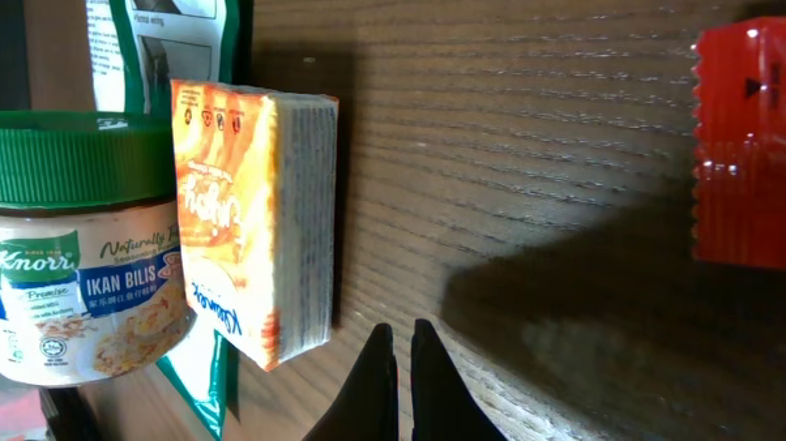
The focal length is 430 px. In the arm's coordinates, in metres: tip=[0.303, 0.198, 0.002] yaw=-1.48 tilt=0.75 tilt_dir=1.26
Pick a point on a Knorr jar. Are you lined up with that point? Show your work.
Knorr jar: pixel (84, 308)
Where the gripper would land if it went straight down: (436, 334)
Offset right in the image ≈ -0.094 m
Offset up in the image ≈ -0.004 m
Image right, in the arm's axes = (cos(yaw), sin(yaw)) = (cos(-1.48), sin(-1.48)) = (0.091, -0.996)
Image up, in the arm's axes = (-sin(yaw), cos(yaw)) = (0.996, 0.091)
Move = offset right × image right + offset up × image up = -0.094 × (0.091, -0.996) + (-0.004) × (0.996, 0.091) = (-0.013, 0.093) m
Goal = tip + move = (0.303, 0.198) + (-0.013, 0.093) = (0.290, 0.291) m
Distance to move = √((-0.013)² + 0.093²) = 0.094 m
Lined up (within 0.02 m)? 0.094 ≥ 0.02, so no
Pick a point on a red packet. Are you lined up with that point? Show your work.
Red packet: pixel (755, 231)
Where the gripper would land if it went straight down: (436, 334)
Offset right in the image ≈ 0.059 m
Offset up in the image ≈ 0.037 m
Image right, in the arm's axes = (cos(yaw), sin(yaw)) = (cos(-1.48), sin(-1.48)) = (0.091, -0.996)
Image up, in the arm's axes = (-sin(yaw), cos(yaw)) = (0.996, 0.091)
Move = offset right × image right + offset up × image up = 0.059 × (0.091, -0.996) + 0.037 × (0.996, 0.091) = (0.042, -0.055) m
Goal = tip + move = (0.303, 0.198) + (0.042, -0.055) = (0.345, 0.143) m
Distance to move = √(0.042² + (-0.055)²) = 0.069 m
Lined up (within 0.02 m)? 0.069 ≥ 0.02, so no
